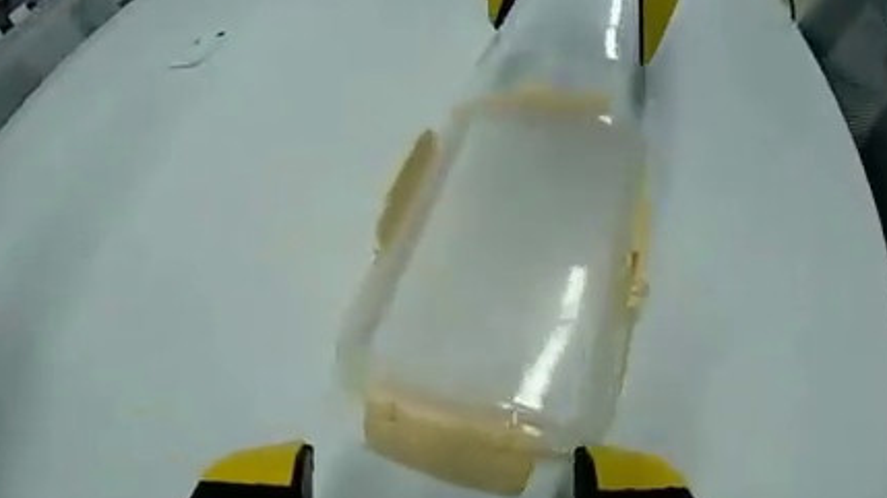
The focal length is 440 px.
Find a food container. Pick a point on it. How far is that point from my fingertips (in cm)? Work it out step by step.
Where the fingertips would meet: pixel (436, 415), depth ≈ 12.4 cm
Food container: pixel (482, 350), depth ≈ 16.6 cm
Forward = object depth - fingertip depth = 16.6 - 12.4 = 4.2 cm
Right of the fingertips ≈ 1.7 cm
Down from the fingertips ≈ -1.0 cm
Distance = √(forward² + right² + down²) = √(4.2² + 1.7² + (-1.0)²) = 4.6 cm
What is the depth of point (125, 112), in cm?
33.6
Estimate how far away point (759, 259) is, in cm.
16.9
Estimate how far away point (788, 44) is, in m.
0.27
